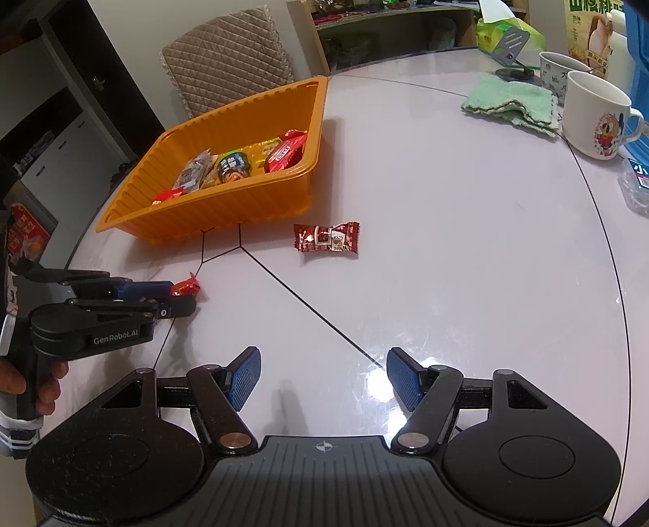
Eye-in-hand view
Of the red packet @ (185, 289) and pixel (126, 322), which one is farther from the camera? red packet @ (185, 289)
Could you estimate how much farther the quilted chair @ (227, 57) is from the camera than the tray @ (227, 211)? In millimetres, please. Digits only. 565
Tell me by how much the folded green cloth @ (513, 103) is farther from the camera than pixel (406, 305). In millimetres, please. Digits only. 53
